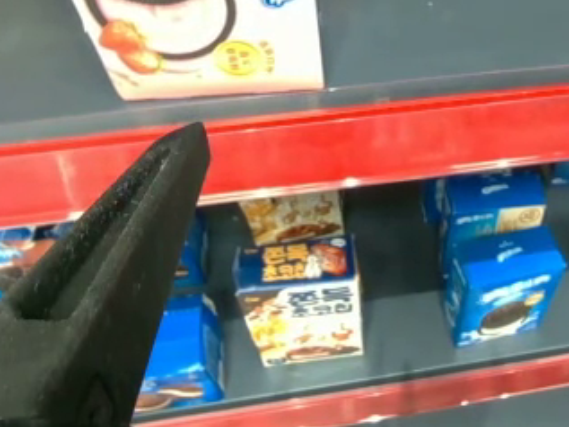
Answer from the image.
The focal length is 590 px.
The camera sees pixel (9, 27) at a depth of 32.5 cm.
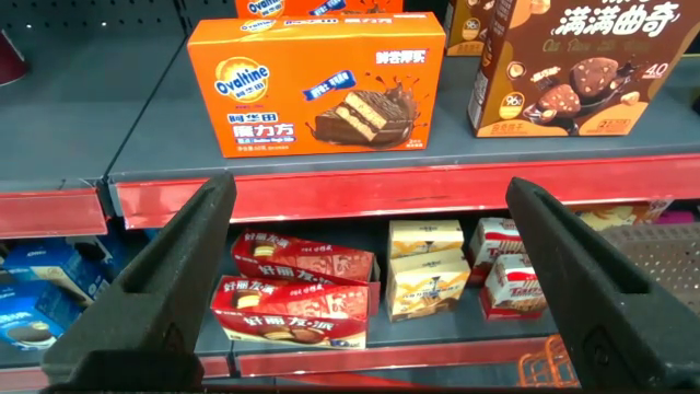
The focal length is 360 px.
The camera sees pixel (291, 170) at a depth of 29.0 cm.
